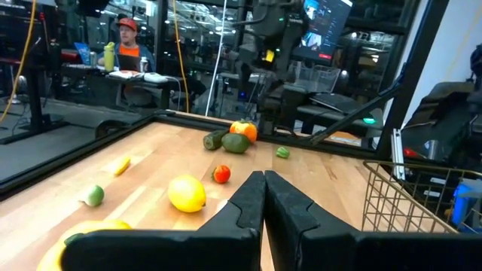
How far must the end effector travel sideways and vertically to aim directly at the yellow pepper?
To aim the arm at the yellow pepper, jog it 162 mm to the left and 100 mm down.
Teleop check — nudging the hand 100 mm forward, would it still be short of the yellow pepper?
no
